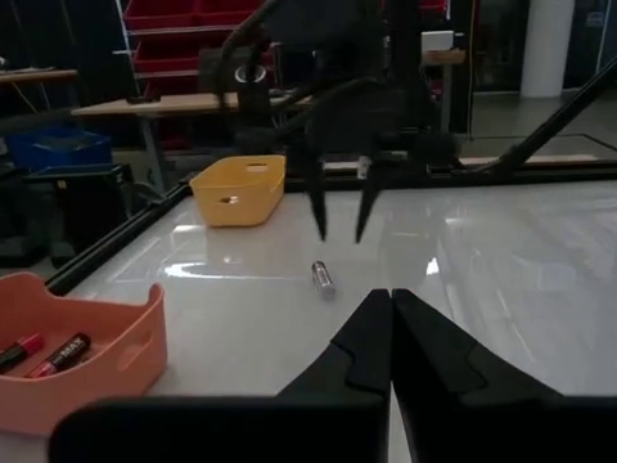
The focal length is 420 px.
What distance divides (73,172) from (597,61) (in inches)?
228.35

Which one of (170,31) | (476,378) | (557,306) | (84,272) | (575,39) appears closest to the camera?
(476,378)

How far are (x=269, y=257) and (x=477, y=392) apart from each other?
1.387ft

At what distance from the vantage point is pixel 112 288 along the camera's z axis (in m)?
0.44

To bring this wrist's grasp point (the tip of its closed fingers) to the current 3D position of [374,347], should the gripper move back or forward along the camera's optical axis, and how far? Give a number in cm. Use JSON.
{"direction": "back", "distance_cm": 3.7}

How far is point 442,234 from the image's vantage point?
0.48 metres

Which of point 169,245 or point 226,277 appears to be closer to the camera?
point 226,277

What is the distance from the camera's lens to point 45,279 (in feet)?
1.44

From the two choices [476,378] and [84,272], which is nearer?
[476,378]

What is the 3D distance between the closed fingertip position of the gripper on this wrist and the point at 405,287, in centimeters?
29.0

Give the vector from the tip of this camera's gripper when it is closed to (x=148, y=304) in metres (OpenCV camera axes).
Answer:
(-0.137, 0.033, 0.208)

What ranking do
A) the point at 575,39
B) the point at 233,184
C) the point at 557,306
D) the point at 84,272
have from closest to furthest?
the point at 557,306
the point at 84,272
the point at 233,184
the point at 575,39

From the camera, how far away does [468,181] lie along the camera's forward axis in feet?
2.06

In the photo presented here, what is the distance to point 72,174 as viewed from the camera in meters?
2.28

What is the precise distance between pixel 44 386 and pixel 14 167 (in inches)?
113.09

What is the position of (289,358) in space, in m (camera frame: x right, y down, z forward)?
(-0.013, 0.095, 0.313)

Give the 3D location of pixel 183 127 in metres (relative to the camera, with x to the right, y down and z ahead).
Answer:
(-0.991, -0.826, 3.437)

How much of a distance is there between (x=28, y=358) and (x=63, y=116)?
12.143 feet

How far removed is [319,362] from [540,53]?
6.04 meters

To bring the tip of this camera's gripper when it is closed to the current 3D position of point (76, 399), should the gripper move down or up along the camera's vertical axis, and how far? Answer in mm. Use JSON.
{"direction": "down", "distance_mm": 75}

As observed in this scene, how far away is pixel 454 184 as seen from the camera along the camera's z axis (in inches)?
24.82

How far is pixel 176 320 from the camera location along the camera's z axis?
375 mm

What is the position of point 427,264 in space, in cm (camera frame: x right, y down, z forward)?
(12.4, 3.4, 42.2)

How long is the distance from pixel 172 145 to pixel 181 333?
3.38m

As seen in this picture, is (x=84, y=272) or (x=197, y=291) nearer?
(x=197, y=291)

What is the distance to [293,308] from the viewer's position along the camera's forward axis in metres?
0.38

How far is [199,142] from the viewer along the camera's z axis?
3.40 m
